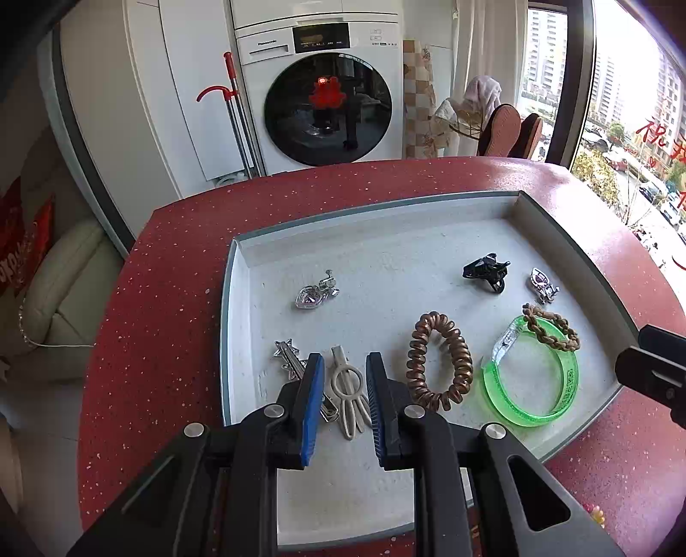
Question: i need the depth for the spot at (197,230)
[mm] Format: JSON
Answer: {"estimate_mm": 273}

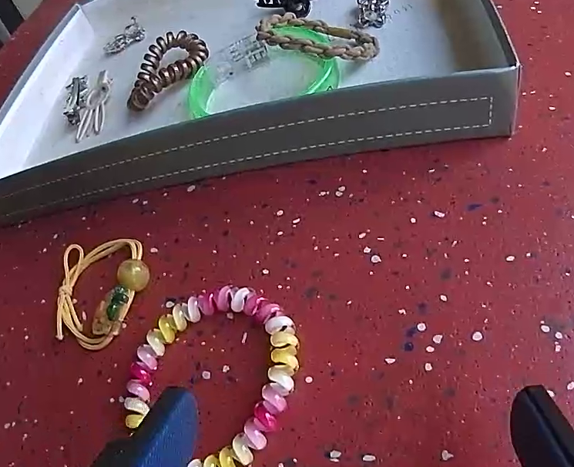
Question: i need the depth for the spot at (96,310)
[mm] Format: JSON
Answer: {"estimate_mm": 188}

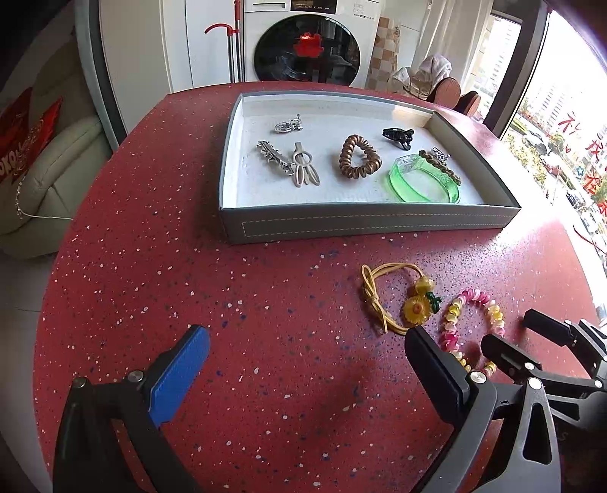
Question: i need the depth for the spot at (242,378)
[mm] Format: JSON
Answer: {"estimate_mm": 115}

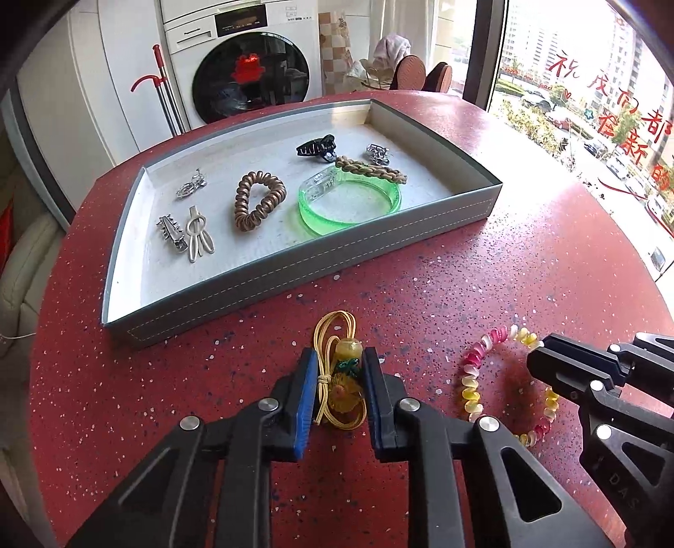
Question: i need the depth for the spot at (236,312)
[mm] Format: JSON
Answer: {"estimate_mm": 148}

